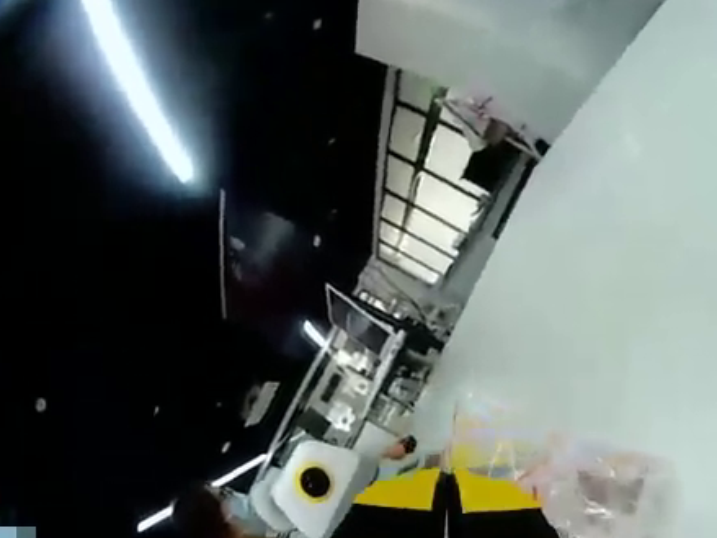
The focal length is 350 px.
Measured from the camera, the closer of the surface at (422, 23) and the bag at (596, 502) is the bag at (596, 502).
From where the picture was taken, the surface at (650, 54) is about 36.8 centimeters away.
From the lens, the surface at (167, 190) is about 228.2 centimeters away.
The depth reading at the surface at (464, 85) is 247.7 centimeters.
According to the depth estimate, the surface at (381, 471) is 24.5 centimeters from the camera.
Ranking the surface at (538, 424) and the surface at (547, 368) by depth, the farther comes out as the surface at (547, 368).
